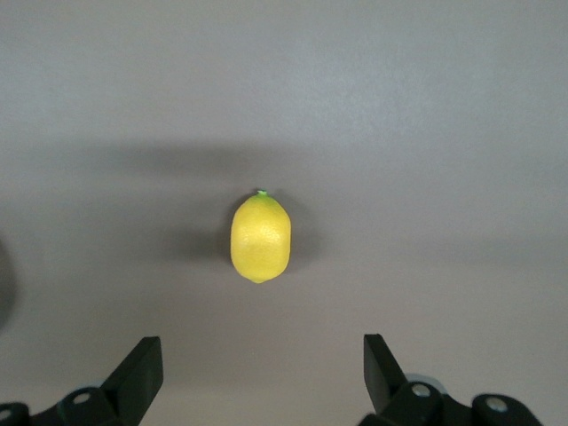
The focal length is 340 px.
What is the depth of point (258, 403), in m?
0.433
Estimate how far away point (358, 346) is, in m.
0.412
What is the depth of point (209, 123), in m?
0.347
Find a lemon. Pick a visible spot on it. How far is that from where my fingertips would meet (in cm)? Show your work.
Where the fingertips would meet: at (263, 339), depth ≈ 16.4 cm
Lemon: at (261, 239), depth ≈ 32.0 cm
Ahead = object depth - fingertip depth = 32.0 - 16.4 = 15.6 cm
Right of the fingertips ≈ -1.2 cm
Down from the fingertips ≈ -3.7 cm
Straight-line distance = √(ahead² + right² + down²) = √(15.6² + (-1.2)² + (-3.7)²) = 16.1 cm
